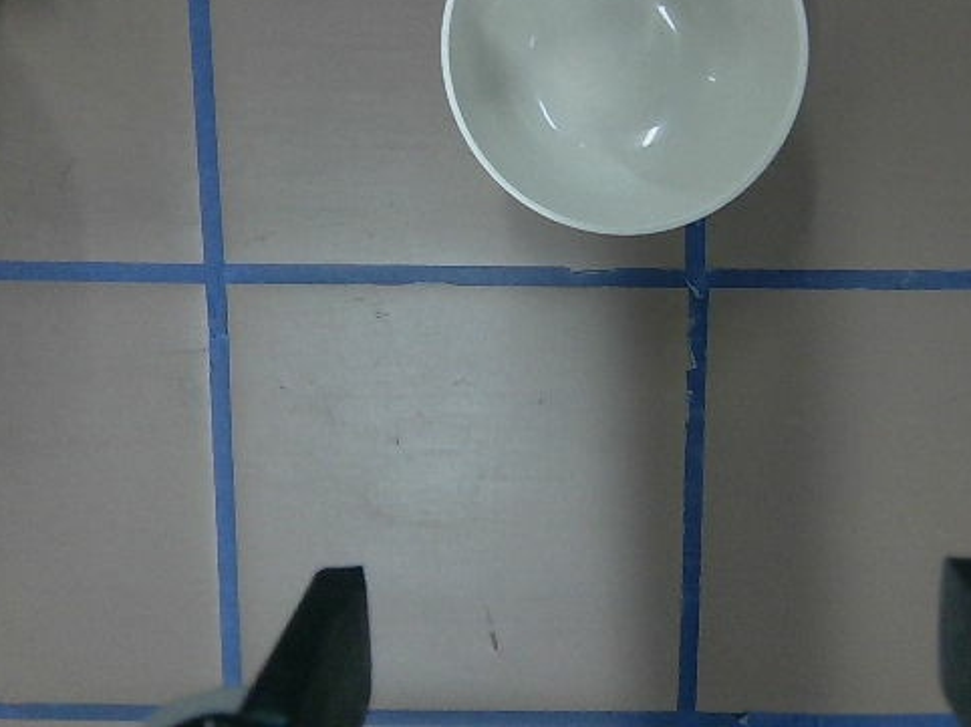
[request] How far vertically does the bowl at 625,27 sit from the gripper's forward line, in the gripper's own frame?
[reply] Up 13.0 centimetres
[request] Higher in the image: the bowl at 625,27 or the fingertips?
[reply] The bowl at 625,27
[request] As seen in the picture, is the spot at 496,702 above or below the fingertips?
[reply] Below
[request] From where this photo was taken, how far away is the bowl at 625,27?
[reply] 45.4 centimetres
